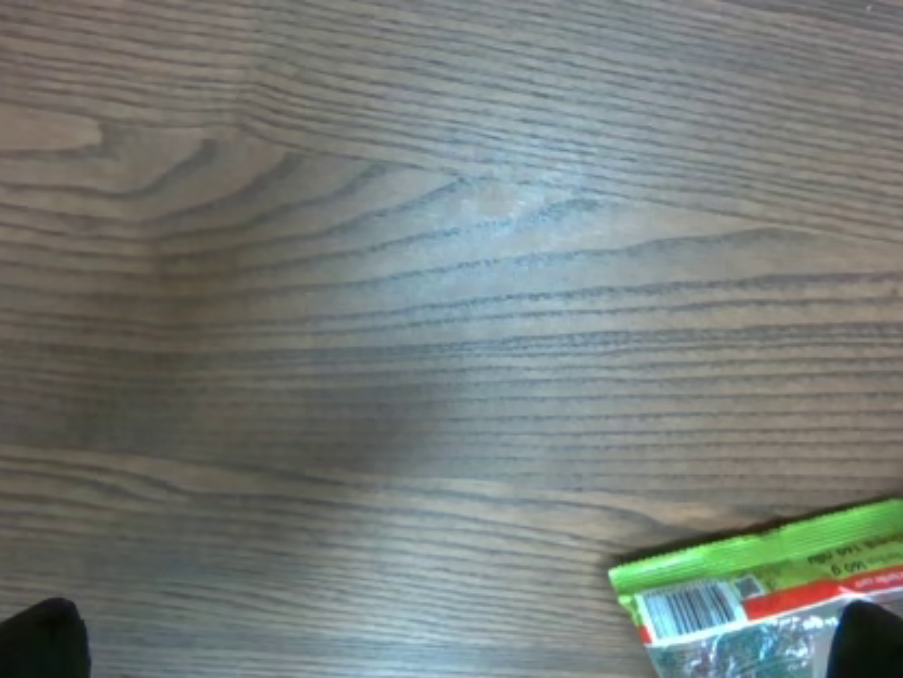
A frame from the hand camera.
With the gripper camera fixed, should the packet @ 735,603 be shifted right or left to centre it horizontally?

left

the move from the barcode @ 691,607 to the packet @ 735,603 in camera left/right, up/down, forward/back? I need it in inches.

right: 0.7 inches; up: 0.1 inches; back: 0.0 inches

